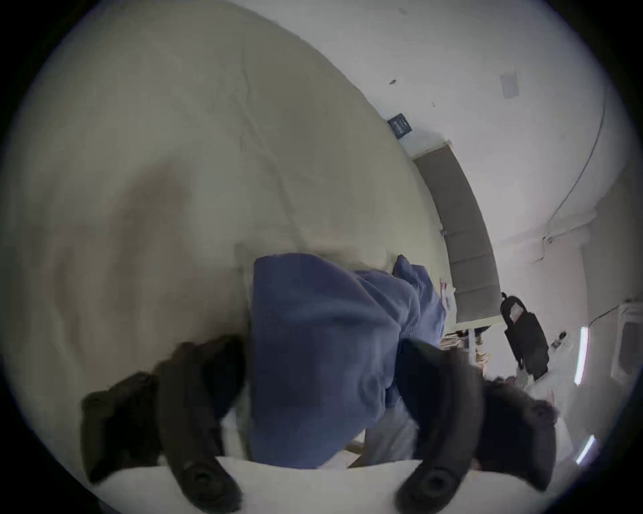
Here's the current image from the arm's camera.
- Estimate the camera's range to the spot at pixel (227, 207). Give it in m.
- 0.132m
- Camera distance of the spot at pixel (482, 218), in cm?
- 78.6cm
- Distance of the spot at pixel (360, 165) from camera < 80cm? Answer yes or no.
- yes
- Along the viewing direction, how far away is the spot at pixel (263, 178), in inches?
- 6.6in
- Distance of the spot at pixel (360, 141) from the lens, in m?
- 0.427m
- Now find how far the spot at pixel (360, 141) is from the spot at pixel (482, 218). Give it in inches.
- 34.0in
